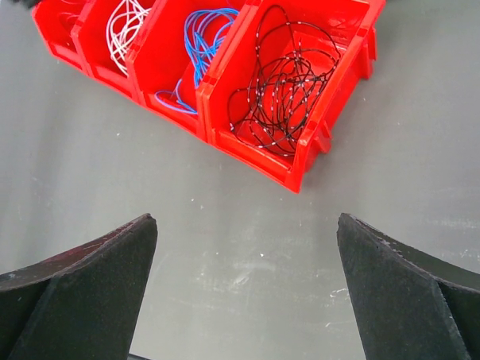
Question: If the gripper were to line up with the red tray @ (346, 13), would it shift left or right?
Answer: I'm going with right.

Question: Still short of the red tray @ (346, 13) after the jaws advance 50 centimeters straight ahead? (Y/N)
Answer: N

